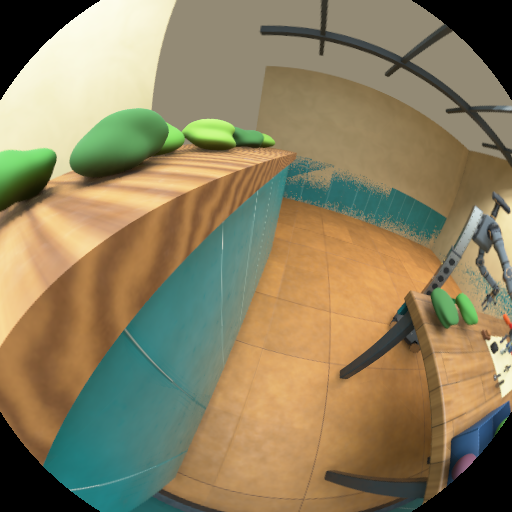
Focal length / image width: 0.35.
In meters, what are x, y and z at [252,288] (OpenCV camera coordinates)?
(-0.025, 0.237, 1.300)

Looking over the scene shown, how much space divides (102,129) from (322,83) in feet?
13.507

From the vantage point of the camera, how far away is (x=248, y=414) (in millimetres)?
751

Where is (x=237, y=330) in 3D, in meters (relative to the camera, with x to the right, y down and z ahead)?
(-0.123, 0.494, 1.123)

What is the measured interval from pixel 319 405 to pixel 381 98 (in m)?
4.751

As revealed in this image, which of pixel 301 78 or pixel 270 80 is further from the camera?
pixel 270 80

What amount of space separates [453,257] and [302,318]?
1382 mm

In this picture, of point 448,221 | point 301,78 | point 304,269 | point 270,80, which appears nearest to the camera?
point 304,269

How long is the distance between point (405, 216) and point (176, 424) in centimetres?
492.7

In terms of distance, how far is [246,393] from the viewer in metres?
0.861

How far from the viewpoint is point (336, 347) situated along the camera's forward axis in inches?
46.04

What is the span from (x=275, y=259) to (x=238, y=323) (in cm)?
102.6

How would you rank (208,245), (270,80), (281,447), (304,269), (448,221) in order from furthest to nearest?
(448,221)
(270,80)
(304,269)
(281,447)
(208,245)

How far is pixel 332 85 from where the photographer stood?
2.179 m

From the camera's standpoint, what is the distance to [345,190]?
11.077 feet

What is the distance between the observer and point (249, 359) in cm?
105.4

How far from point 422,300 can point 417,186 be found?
403.3 cm

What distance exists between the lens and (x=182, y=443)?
0.416m

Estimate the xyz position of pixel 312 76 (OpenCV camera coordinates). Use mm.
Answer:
(1118, -3552, 2172)

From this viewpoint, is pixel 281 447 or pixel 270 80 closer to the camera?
pixel 281 447

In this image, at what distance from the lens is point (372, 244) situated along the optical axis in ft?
8.846

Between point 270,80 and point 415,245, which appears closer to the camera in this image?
point 270,80

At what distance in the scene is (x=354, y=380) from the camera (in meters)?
0.938
